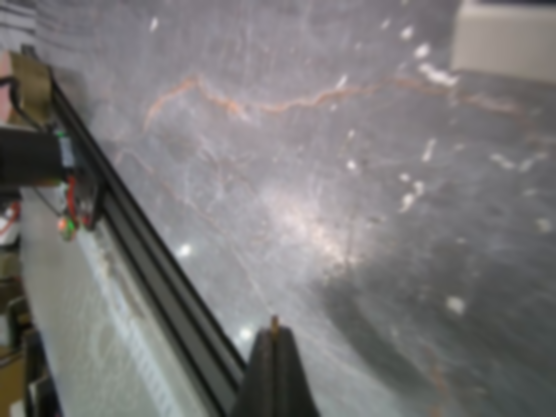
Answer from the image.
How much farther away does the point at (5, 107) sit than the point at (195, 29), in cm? about 17.5 cm
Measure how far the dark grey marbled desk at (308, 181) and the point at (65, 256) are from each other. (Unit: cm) about 41.8 cm
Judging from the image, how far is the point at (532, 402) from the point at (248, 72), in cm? about 17.5 cm
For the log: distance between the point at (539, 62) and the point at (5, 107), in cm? about 54.9 cm
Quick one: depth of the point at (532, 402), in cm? about 7.8 cm
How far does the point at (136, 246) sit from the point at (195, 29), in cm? about 17.9 cm
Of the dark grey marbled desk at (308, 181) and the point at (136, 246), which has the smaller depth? the dark grey marbled desk at (308, 181)
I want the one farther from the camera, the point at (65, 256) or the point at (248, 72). the point at (65, 256)
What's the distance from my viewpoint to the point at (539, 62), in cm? about 7.1 cm
